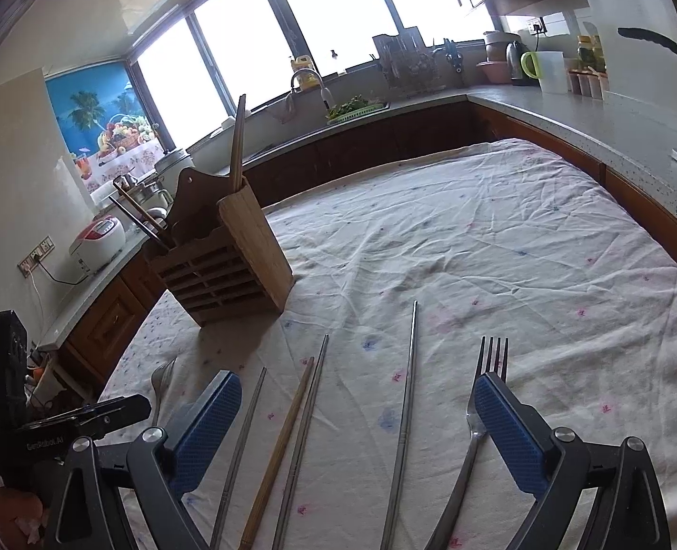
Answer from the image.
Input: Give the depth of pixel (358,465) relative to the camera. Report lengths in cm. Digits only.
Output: 15.8
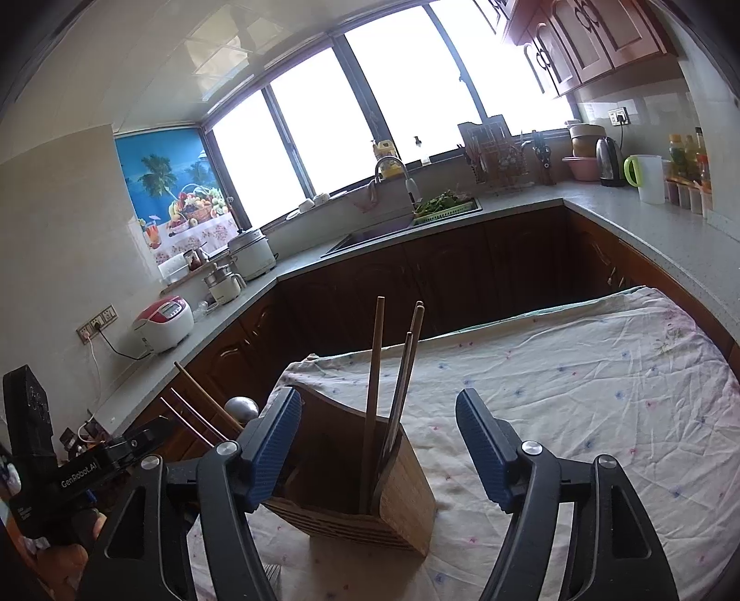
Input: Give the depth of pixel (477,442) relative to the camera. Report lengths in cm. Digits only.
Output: 8.7
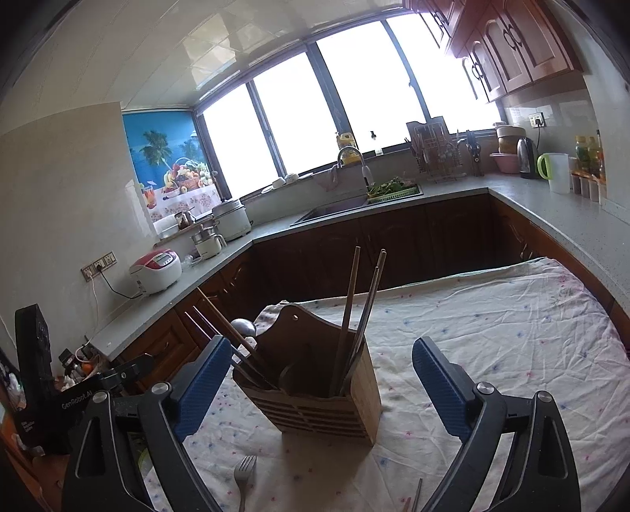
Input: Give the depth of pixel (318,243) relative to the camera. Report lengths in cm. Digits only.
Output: 139.0
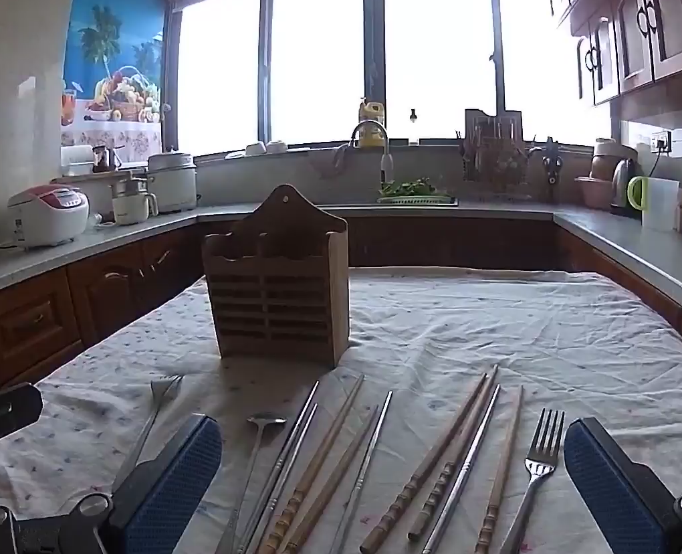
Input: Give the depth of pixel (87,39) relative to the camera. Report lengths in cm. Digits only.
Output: 158.3
